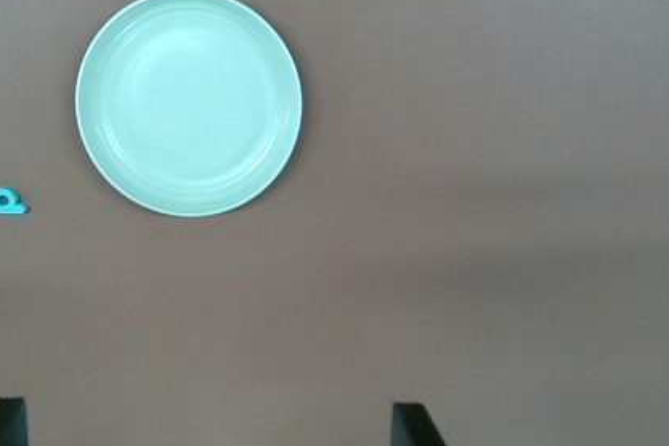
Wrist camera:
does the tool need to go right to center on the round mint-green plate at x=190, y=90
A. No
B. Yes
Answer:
A
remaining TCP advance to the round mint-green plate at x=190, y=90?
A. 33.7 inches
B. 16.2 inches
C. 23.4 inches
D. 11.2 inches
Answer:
B
